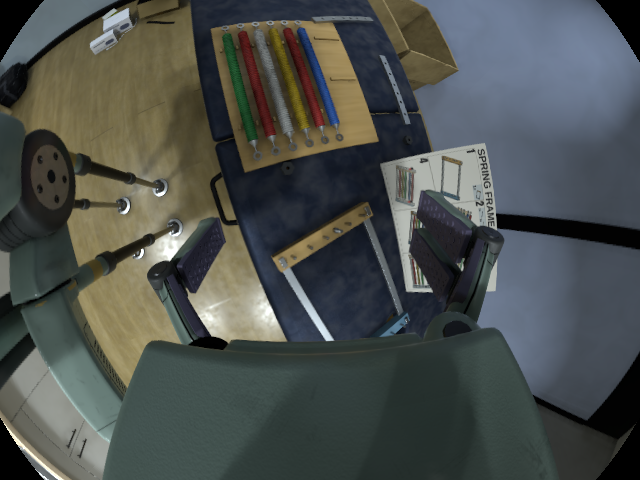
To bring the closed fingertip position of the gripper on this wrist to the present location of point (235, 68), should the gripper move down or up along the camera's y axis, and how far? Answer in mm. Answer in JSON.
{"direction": "up", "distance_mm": 391}

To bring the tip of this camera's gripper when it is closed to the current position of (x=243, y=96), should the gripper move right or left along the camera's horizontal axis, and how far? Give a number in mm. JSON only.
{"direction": "left", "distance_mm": 170}

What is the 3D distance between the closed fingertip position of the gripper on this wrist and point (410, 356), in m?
0.10

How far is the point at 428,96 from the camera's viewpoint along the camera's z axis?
1414 mm

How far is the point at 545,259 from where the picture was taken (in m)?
0.99

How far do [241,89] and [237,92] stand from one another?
0.038 ft

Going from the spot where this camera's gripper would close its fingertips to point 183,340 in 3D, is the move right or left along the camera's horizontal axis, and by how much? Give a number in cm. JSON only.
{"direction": "left", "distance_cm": 4.4}

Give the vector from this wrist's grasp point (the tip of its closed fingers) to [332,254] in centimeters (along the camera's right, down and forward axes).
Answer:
(3.3, 4.6, 43.7)

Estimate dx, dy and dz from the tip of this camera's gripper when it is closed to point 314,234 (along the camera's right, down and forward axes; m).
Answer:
(-0.012, -0.004, 0.379)

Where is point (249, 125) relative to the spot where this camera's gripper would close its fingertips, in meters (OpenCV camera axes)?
(-0.151, -0.238, 0.285)

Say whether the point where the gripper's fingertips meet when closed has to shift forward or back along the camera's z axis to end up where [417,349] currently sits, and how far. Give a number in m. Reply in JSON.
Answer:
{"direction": "back", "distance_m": 0.095}

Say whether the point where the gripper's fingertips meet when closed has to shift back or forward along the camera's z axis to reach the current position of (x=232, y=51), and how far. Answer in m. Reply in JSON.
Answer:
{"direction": "forward", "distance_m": 0.235}

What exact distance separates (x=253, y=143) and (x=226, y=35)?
0.33 m

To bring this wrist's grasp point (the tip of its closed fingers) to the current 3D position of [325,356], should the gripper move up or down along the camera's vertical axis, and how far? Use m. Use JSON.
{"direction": "down", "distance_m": 0.030}

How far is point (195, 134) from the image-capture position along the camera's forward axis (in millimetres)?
974

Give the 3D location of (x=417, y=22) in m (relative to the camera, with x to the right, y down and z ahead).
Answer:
(0.771, -1.720, 1.005)

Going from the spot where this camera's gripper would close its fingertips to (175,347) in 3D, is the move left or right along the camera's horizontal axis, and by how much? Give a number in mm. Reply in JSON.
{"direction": "left", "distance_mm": 30}

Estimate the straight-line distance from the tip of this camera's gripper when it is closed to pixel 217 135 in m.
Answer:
0.44

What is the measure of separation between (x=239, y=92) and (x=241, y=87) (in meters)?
0.01

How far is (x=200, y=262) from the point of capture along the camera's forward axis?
0.10 m
